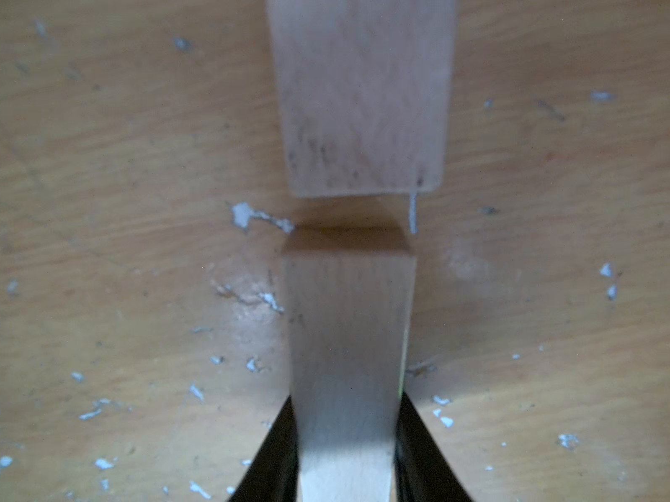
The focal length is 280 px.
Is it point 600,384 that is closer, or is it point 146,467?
point 600,384

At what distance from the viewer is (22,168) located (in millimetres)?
67

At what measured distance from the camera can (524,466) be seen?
0.351 ft

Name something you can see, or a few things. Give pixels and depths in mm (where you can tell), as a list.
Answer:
- pale plank [349,325]
- worktop [108,216]: 71 mm

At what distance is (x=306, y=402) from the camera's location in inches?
2.92

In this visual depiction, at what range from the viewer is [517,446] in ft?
0.34

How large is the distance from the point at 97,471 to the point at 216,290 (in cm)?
9.8

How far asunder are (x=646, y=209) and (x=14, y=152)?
15.0 cm

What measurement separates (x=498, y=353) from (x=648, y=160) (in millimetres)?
58

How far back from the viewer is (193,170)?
6.6 centimetres

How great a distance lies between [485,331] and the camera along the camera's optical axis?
0.08 metres

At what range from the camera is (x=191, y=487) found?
11.5 centimetres

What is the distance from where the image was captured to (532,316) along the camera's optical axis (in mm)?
80

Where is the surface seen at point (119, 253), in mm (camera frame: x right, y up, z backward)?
(-56, -1, -75)

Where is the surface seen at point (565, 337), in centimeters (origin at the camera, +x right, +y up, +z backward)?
(6.9, -2.4, -8.2)

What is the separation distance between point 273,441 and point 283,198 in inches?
2.29

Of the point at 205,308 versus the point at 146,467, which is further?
the point at 146,467
